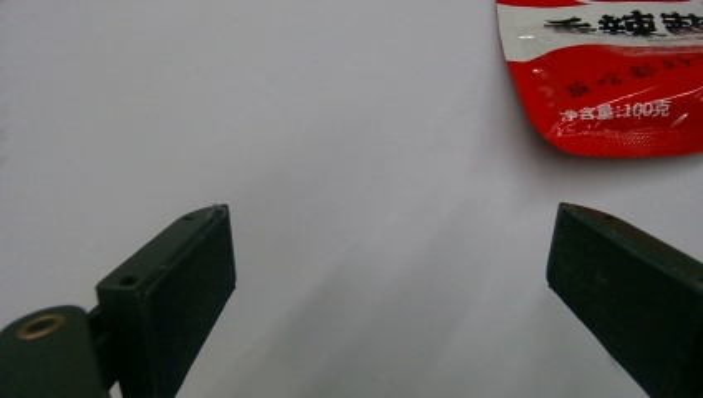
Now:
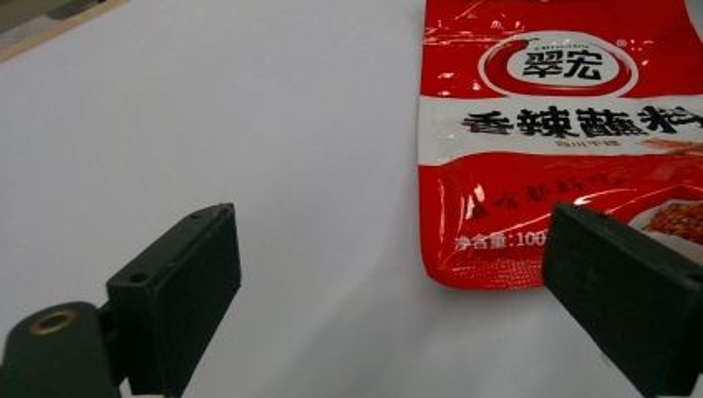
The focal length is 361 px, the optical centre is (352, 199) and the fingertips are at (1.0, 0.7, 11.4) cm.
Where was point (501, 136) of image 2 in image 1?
[586, 36]
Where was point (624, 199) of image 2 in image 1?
out of view
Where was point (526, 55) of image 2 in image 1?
out of view
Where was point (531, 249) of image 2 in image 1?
[638, 120]
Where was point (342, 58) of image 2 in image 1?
out of view
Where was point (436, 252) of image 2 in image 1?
[545, 124]
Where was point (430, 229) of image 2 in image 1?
[534, 106]
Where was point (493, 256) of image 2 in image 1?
[601, 126]
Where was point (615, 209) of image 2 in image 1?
out of view
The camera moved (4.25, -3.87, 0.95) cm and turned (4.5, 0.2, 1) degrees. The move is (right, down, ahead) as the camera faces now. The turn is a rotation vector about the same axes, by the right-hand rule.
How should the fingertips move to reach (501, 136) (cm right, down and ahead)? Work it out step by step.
In image 1: (586, 36)
Lens distortion: small
Without the rotation = (586, 36) rotated by (-4.5, -0.2, -1) degrees = (574, 65)
Shift in x = 574 - 501 = 73 px
Pixels from centre = 574 - 352 = 222 px
Depth = (focal length * move right - pixels from centre * move ahead) / shift = (361 * 4.25 - 222 * 0.95) / 73 = (1534.25 - 210.9) / 73 = 1323.35 / 73 = 18.1 cm
Right of the camera = (x - centre x) * depth / focal length = (501 - 352) * 18.1 / 361 = 7.5 cm
Down from the camera = (y - centre y) * depth / focal length = (136 - 199) * 18.1 / 361 = -3.2 cm
Offset = (right, down, depth) - fingertips = (7.5, -3.2, 18.1) - (1.0, 0.7, 11.4) = (6.5, -3.9, 6.7) cm
Between the fingers? no
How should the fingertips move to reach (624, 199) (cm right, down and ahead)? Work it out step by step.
In image 1: out of view, so can't triangulate
Estimated depth ~ 12.6 cm
Right of the camera = (x - centre x) * depth / focal length = (624 - 352) * 12.6 / 361 = 9.5 cm
Down from the camera = (y - centre y) * depth / focal length = (199 - 199) * 12.6 / 361 = 0.0 cm
Offset = (right, down, depth) - fingertips = (9.5, 0.0, 12.6) - (1.0, 0.7, 11.4) = (8.5, -0.7, 1.2) cm
Between the fingers? no
